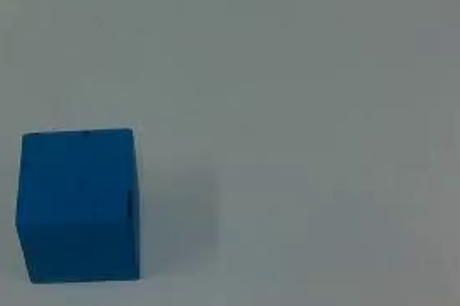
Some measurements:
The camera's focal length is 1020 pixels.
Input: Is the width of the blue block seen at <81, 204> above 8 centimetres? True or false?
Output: False
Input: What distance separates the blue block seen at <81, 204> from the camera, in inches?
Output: 16.5 inches
